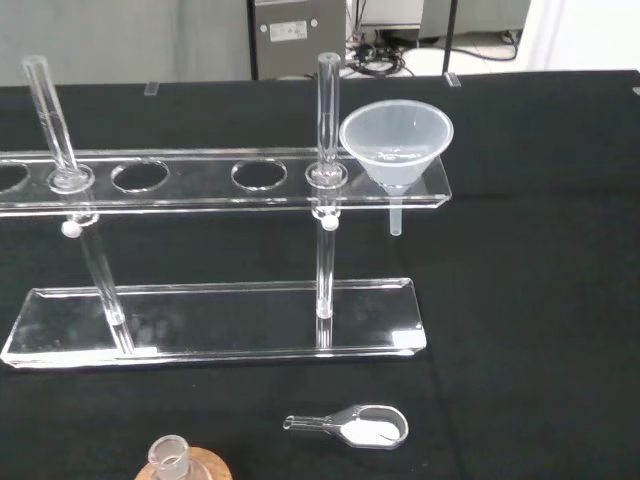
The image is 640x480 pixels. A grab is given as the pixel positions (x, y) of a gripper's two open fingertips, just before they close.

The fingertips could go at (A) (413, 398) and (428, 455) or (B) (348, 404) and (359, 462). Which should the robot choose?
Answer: B

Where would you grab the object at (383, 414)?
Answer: [[351, 404], [354, 460]]

